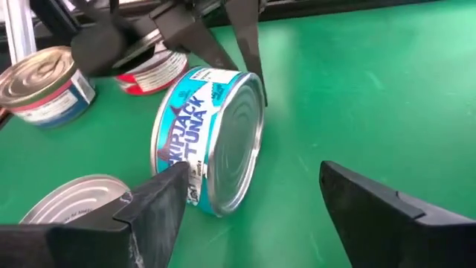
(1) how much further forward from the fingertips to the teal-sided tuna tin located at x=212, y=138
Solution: 6 millimetres
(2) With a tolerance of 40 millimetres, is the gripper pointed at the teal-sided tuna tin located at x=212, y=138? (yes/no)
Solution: yes
